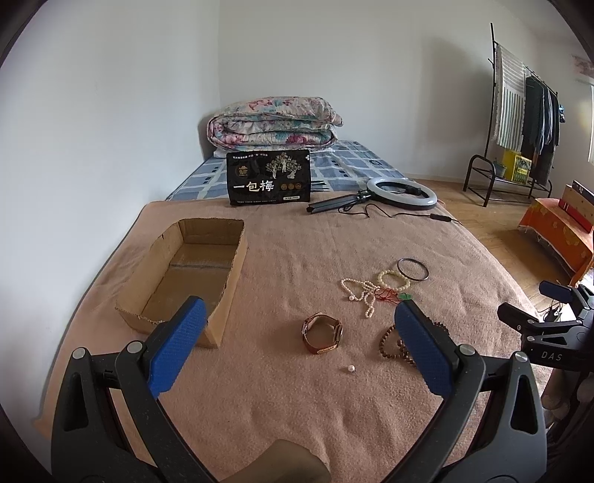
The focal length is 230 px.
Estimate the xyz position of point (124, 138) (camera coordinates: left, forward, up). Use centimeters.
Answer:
(50.6, 48.0, 27.9)

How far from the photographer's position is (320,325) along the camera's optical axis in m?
0.318

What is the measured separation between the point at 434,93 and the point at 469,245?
1.736 meters

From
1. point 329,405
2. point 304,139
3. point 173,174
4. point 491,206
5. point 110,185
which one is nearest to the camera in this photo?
point 329,405

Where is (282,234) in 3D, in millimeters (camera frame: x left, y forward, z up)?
(34, 524, 0)

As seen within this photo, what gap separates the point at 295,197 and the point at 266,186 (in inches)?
3.51

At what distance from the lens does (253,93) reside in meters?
1.432

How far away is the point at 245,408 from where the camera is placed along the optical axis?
210 mm

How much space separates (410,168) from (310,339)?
1.975 m

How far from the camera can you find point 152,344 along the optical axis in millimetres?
68

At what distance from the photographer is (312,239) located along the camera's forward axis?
50.7cm

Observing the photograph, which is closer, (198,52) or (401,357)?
(401,357)

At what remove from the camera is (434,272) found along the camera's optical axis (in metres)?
0.402

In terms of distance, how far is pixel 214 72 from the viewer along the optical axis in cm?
120.8

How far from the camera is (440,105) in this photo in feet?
4.891

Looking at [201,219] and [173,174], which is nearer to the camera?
[201,219]

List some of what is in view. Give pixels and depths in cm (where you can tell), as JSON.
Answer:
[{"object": "folded floral quilt", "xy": [273, 121], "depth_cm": 113.9}, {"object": "loose pearl", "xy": [351, 368], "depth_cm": 25.4}, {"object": "dark bangle", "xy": [413, 269]}, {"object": "black snack bag", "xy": [268, 178], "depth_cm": 62.6}, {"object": "pearl necklace", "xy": [359, 290]}, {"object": "empty cardboard box", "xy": [193, 275], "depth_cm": 39.6}]

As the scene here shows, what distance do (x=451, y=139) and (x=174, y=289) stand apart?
2341mm
